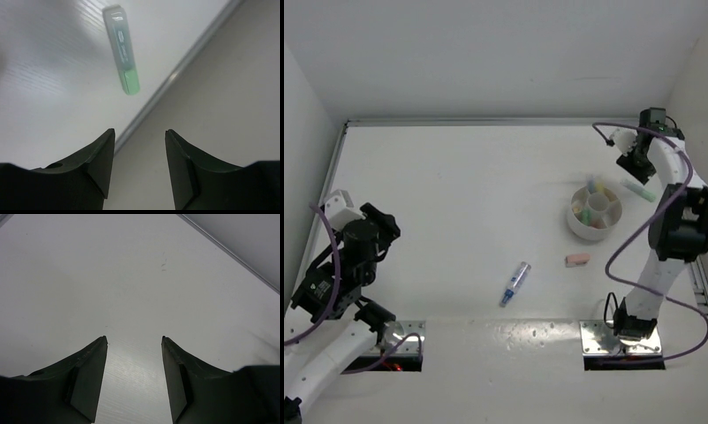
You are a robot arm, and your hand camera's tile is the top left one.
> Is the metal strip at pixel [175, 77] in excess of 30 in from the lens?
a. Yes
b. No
b
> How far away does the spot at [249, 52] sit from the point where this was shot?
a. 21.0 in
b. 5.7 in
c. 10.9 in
c
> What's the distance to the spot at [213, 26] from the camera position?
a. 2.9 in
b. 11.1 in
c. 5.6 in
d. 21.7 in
b
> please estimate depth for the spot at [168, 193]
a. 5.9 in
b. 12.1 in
b
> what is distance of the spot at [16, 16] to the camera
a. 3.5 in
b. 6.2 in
b
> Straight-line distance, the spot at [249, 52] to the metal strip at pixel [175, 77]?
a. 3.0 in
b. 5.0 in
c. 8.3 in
b
